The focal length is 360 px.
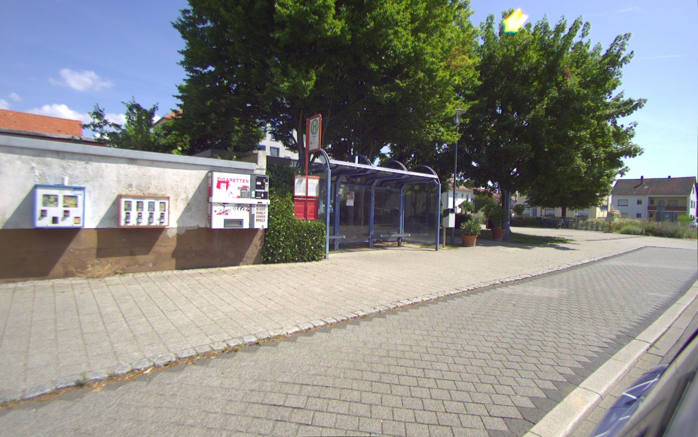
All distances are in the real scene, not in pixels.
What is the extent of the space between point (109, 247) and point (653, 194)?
9546cm

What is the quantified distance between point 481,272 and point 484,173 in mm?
10383

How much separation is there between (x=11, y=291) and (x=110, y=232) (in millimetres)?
1429

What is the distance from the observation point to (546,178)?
48.9ft

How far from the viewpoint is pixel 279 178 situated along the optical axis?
824 centimetres

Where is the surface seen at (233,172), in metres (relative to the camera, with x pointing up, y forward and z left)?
(0.75, 6.76, 2.08)

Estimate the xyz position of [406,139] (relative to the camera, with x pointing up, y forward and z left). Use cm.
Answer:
(313, 1566, -268)

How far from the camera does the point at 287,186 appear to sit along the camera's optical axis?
324 inches

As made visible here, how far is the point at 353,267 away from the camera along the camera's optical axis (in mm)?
7620

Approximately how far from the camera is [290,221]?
7800mm

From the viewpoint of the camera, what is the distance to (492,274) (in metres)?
7.63

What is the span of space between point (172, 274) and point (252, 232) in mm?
1728

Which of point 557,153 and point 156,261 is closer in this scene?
point 156,261

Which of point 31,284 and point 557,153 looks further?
point 557,153

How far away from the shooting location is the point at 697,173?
72826 mm

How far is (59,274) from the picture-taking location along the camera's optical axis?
5402mm

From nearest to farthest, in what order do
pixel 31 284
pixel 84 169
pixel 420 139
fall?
1. pixel 31 284
2. pixel 84 169
3. pixel 420 139

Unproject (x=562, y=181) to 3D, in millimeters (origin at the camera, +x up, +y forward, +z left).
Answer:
(1465, 16960, -10250)

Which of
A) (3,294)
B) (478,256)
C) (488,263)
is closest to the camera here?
(3,294)

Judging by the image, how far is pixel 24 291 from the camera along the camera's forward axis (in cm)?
474

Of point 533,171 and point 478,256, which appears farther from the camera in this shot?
point 533,171

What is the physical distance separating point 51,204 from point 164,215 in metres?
1.49

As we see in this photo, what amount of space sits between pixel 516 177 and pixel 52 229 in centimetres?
1588
